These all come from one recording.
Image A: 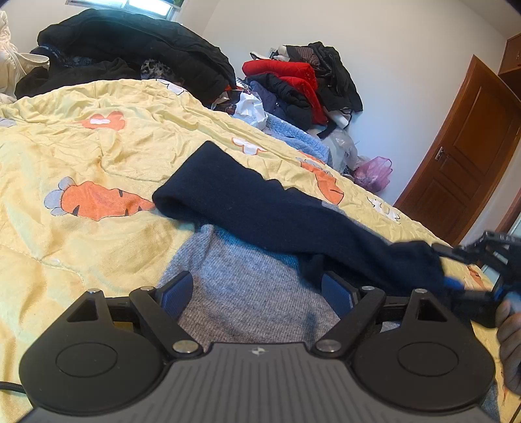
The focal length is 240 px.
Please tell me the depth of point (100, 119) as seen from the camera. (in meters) 0.287
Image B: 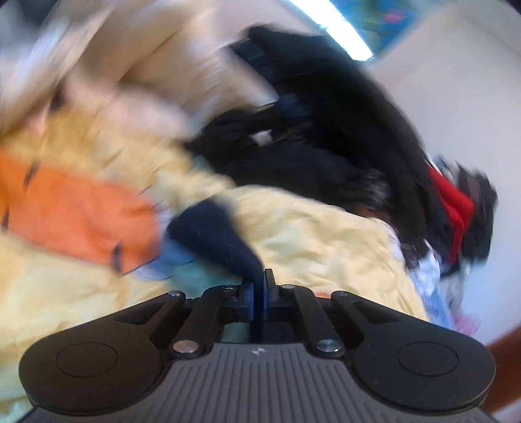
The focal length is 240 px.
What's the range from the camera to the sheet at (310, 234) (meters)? 0.267
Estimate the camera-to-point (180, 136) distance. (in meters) 0.243
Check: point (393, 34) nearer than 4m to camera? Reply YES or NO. YES
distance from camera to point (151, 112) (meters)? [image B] 0.236
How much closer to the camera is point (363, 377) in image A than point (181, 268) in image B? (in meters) 0.118
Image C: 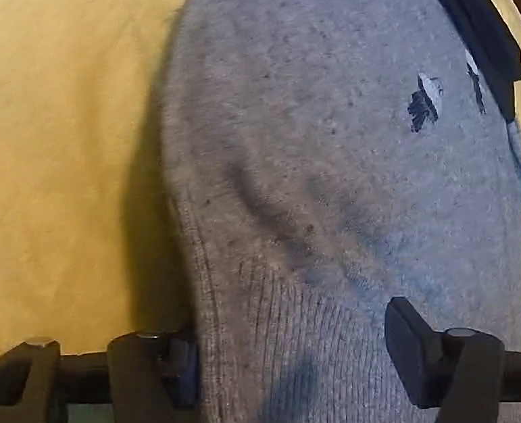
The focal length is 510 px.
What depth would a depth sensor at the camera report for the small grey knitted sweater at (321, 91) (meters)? 0.221
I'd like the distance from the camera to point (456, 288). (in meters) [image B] 1.256
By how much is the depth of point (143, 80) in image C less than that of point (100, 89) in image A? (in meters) 0.195
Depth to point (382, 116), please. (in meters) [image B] 0.429
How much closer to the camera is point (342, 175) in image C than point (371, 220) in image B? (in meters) 0.146
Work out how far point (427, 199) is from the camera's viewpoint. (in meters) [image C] 0.289
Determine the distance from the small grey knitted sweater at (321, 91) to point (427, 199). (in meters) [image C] 0.109
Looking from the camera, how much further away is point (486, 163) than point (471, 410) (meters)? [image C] 0.344
